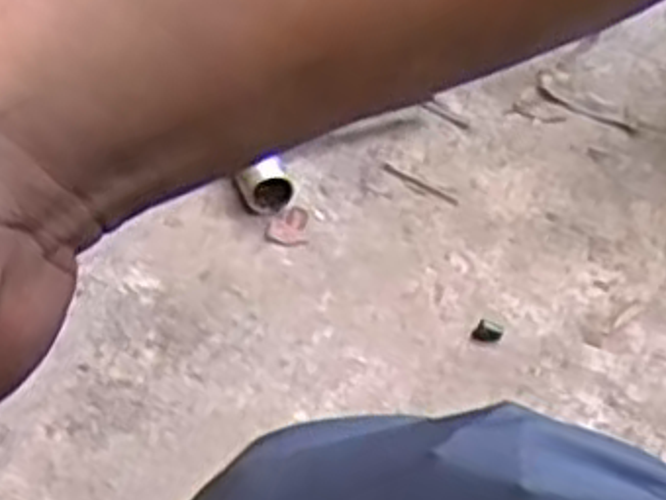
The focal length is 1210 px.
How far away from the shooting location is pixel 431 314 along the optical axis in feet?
3.180

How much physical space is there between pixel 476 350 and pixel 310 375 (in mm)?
134

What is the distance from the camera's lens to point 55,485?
83.4cm

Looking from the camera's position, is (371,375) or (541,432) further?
(371,375)

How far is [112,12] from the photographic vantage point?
0.196 m

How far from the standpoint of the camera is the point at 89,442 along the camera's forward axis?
866 mm

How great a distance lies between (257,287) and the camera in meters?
0.985

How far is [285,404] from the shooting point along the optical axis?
2.931ft

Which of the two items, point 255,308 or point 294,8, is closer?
point 294,8

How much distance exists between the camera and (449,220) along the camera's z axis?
105.6cm

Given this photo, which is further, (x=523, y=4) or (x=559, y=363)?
(x=559, y=363)

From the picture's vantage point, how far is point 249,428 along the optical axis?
87.8cm

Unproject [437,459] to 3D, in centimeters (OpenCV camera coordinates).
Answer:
(3.3, 6.6, 37.9)

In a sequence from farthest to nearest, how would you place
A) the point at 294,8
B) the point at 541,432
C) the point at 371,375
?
the point at 371,375, the point at 541,432, the point at 294,8

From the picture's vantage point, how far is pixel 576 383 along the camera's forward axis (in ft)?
3.055

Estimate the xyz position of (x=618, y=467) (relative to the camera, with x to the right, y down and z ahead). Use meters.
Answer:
(0.093, 0.071, 0.398)

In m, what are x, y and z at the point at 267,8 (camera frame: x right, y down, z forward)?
(-0.011, -0.041, 0.207)

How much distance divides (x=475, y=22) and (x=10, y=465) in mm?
692

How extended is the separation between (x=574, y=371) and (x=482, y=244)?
15.3cm

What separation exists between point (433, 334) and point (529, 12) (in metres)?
0.719

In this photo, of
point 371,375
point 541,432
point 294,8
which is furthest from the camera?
point 371,375

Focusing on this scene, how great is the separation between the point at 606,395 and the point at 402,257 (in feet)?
0.676

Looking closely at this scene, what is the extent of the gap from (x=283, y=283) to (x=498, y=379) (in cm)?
19.2
